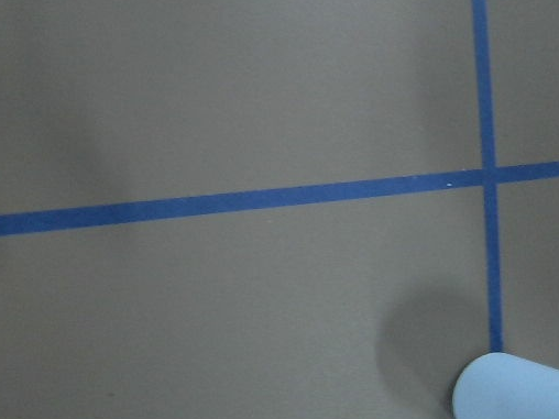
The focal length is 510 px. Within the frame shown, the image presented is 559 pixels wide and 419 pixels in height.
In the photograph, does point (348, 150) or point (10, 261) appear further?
point (348, 150)

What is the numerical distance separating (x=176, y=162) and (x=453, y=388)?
219 millimetres

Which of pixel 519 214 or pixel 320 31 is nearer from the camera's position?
pixel 320 31

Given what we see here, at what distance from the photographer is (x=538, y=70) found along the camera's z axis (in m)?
0.314

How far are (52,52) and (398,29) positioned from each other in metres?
0.181

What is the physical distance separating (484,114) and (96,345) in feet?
0.830

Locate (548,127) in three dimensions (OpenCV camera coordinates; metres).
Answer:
(0.167, -0.051, 0.320)

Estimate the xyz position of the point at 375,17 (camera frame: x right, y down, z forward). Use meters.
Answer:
(0.053, -0.105, 0.280)

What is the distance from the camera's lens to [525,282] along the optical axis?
32.7 cm

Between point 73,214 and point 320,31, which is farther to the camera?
point 320,31

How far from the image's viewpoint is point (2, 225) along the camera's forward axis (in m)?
0.238

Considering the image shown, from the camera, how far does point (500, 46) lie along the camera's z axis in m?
0.304

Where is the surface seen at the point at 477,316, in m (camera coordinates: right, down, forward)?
(0.122, 0.066, 0.319)

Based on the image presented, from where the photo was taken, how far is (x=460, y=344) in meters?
0.318

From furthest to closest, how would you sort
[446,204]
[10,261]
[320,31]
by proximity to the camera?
[446,204], [320,31], [10,261]

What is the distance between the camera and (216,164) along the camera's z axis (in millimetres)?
263

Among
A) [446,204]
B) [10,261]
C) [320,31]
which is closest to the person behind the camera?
[10,261]

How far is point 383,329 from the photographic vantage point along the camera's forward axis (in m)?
0.301

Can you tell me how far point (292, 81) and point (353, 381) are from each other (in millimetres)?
174

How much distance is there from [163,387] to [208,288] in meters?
0.057

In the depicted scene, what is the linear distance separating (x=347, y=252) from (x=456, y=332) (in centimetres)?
9.1

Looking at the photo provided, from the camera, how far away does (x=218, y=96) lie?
0.853 feet

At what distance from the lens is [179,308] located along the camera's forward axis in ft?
0.871
